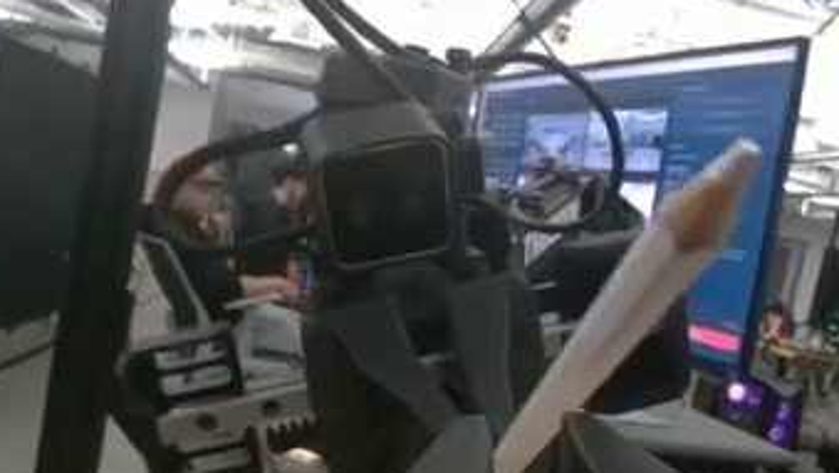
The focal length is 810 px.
Measured from the camera, the white pencil is 8.4 cm away.
Seen from the hand camera, aiming at the white pencil calls for a shift up.
To bring the tool in line with the white pencil, nudge it right.
